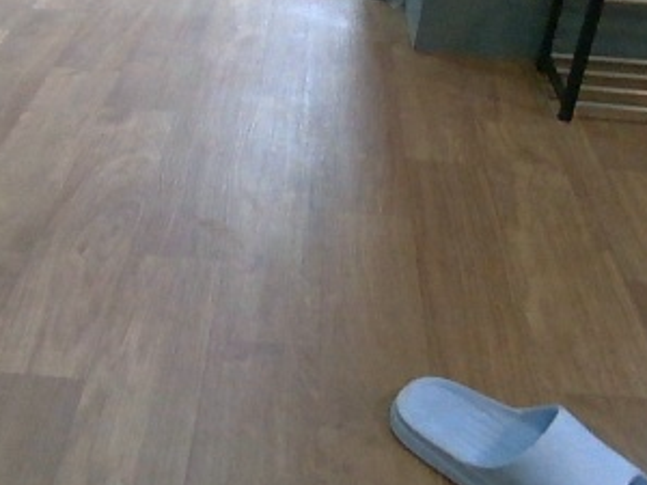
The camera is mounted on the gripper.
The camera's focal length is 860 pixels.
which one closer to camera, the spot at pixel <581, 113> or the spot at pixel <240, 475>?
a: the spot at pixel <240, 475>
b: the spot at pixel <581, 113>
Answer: a
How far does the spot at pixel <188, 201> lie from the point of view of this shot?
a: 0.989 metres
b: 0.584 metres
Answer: a
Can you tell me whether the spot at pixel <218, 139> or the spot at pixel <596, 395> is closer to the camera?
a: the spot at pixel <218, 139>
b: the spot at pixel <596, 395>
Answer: b
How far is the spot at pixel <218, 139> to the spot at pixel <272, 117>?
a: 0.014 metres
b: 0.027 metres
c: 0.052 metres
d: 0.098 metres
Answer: d
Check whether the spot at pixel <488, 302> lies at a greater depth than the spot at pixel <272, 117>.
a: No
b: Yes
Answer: a
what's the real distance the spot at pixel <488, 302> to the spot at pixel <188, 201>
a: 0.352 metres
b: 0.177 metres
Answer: a
